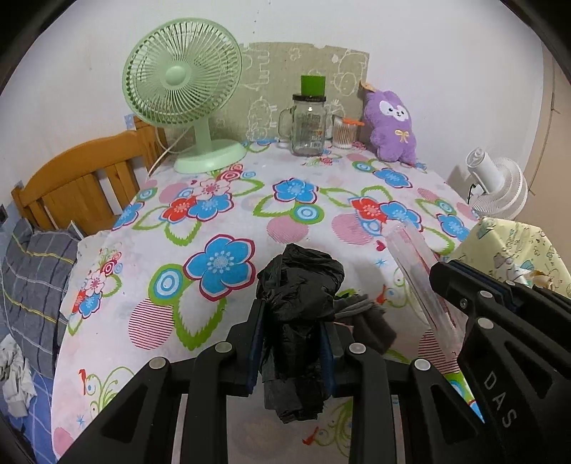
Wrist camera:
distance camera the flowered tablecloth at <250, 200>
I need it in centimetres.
32.8
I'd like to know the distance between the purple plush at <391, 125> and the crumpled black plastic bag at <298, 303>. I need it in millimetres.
525
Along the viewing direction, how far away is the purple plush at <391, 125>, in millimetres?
429
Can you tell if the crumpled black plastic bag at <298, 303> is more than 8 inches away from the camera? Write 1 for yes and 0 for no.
0
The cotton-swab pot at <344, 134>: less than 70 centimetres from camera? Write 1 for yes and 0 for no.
1
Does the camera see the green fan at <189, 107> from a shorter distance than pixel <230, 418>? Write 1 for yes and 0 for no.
0
